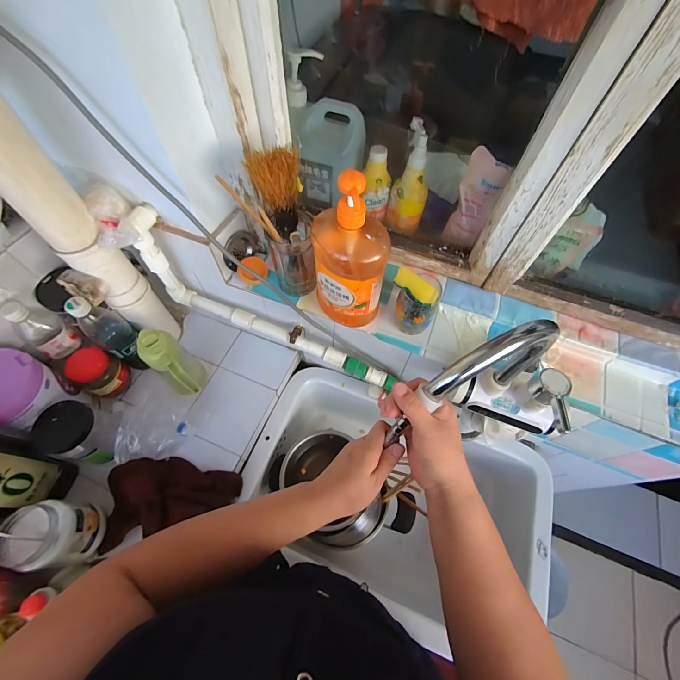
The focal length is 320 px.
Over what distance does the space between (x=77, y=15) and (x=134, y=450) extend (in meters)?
0.596

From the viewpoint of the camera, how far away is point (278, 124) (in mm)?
488

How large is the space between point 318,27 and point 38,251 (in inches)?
48.54

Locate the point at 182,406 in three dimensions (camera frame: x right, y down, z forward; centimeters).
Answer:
(-32.4, 13.7, 66.0)

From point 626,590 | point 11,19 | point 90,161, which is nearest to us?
point 11,19

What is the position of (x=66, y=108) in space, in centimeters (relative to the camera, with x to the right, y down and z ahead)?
(-38.0, -32.1, 44.8)

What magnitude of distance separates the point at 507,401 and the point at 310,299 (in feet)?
1.222

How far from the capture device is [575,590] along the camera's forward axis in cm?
112.9

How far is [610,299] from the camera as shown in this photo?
53.1 centimetres

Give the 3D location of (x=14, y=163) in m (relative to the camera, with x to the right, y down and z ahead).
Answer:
(-0.388, -0.211, 0.384)

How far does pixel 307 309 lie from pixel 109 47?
1.344 ft

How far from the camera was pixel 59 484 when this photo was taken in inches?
23.41

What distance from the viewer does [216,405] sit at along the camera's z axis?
26.89 inches

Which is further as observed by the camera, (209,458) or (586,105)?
(209,458)

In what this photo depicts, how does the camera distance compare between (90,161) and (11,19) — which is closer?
(11,19)

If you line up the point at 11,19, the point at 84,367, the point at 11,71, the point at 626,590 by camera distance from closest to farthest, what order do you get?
the point at 11,19
the point at 11,71
the point at 84,367
the point at 626,590

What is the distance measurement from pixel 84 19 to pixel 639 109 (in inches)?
22.38

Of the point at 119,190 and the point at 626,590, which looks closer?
the point at 119,190

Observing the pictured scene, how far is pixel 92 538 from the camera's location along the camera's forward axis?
52.9 centimetres

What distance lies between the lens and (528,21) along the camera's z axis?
0.289 m

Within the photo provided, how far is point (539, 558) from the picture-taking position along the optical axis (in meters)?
0.590

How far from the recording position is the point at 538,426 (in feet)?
1.628

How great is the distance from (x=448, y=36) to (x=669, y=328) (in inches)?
32.23
